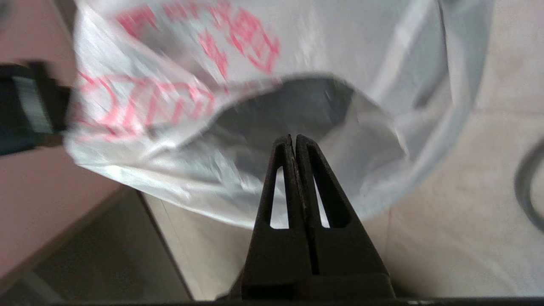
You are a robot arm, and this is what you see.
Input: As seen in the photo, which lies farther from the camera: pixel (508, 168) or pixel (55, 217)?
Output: pixel (55, 217)
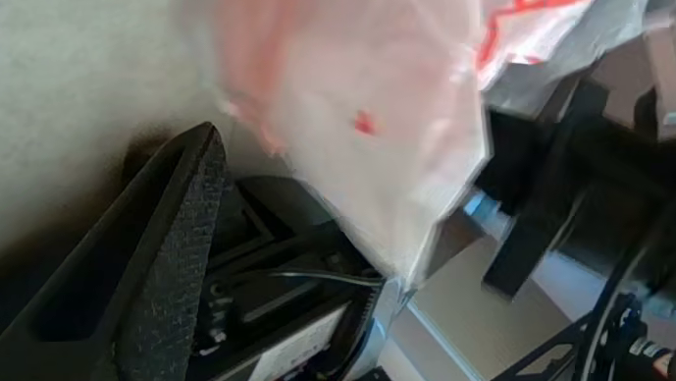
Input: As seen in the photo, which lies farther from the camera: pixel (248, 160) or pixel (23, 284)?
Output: pixel (248, 160)
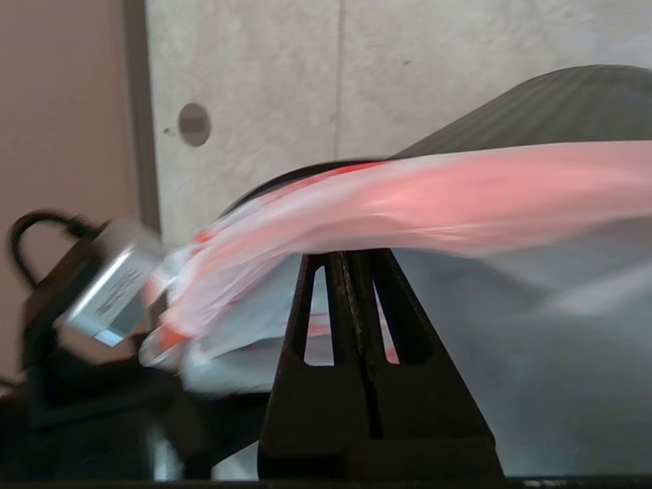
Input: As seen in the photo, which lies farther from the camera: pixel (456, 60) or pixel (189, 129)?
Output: pixel (189, 129)
